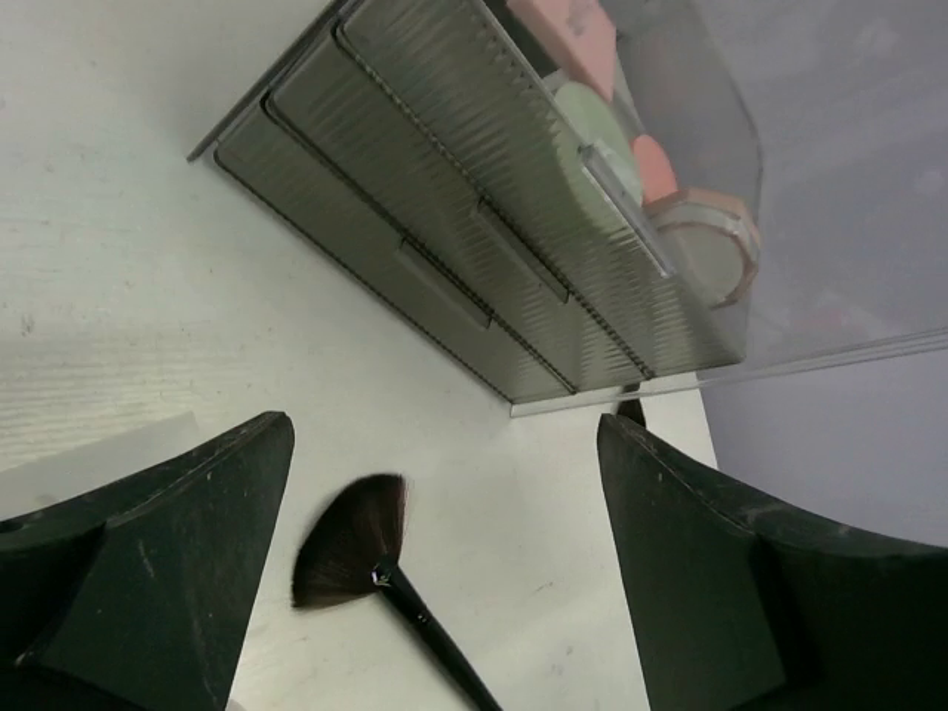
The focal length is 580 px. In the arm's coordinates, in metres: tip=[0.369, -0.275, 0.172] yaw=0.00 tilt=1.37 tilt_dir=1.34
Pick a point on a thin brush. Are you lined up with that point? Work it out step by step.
Thin brush: pixel (347, 562)
Spot straight below the gripper: (192, 488)
Offset right in the picture ≈ 0.078 m
Offset up in the picture ≈ -0.026 m
Picture right, in the arm's axes = (cos(yaw), sin(yaw)) = (cos(0.00), sin(0.00)) = (1.000, 0.000)
Picture up, in the arm's axes = (-sin(yaw), cos(yaw)) = (0.000, 1.000)
Move = offset right × picture right + offset up × picture up = 0.078 × (1.000, 0.000) + (-0.026) × (0.000, 1.000) = (0.078, -0.026) m
New position = tip + move = (0.369, -0.275) + (0.078, -0.026) = (0.447, -0.301) m
Distance to move = √(0.078² + (-0.026)²) = 0.082 m
Lined up (within 0.02 m)? 0.082 ≥ 0.02, so no
